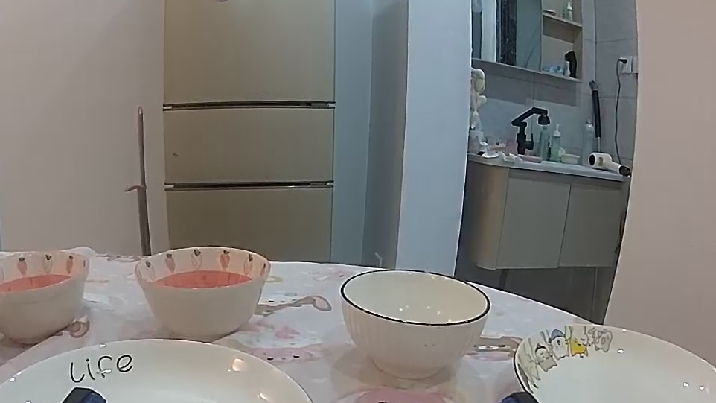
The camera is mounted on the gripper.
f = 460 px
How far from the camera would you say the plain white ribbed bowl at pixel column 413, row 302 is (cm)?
approximately 38.5cm
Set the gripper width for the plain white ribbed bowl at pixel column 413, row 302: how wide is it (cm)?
approximately 10.1cm
